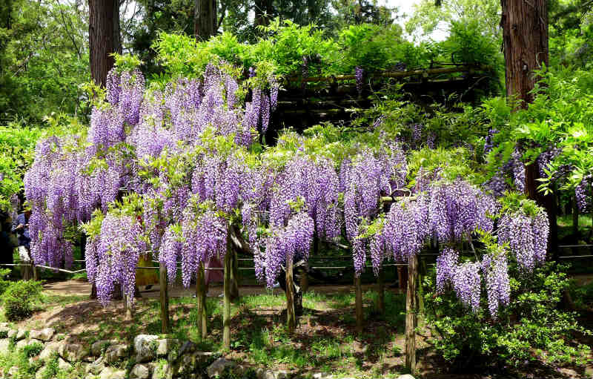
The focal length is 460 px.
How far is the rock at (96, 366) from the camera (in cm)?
738.9
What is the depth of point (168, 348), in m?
7.148
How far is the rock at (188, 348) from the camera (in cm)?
695.7
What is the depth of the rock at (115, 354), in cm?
731.2
